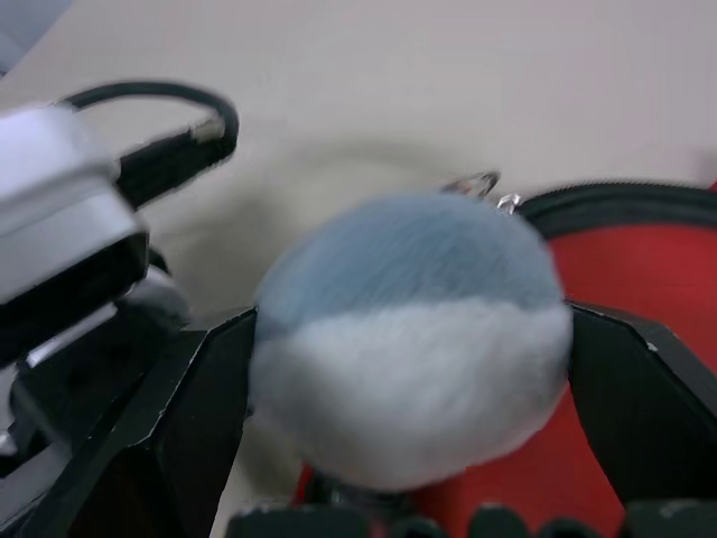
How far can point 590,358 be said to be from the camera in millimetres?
83

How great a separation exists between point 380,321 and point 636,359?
0.139 feet

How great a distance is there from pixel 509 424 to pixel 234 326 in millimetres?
56

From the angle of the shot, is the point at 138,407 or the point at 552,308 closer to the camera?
the point at 138,407

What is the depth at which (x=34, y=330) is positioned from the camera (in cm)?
9.1

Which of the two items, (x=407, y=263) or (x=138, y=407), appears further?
(x=407, y=263)

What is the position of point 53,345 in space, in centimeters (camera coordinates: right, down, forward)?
(-7.1, 1.8, 10.4)

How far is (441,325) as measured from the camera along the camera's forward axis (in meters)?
0.080

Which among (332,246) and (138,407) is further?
(332,246)

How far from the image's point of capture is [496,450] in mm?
89

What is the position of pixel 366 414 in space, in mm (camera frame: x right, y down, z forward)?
(3, 26, 81)

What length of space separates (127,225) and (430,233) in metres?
0.058

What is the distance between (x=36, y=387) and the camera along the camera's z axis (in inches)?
4.09

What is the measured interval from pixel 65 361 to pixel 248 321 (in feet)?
0.169

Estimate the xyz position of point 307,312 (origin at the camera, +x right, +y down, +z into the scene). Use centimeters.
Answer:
(-0.9, 0.8, 8.5)

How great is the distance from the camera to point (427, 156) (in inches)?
8.37

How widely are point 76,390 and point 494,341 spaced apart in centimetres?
9.6

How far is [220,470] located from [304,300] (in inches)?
1.31

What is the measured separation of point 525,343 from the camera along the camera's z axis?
0.083 m

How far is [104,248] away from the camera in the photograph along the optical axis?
8.1 centimetres

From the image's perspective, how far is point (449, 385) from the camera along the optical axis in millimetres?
80
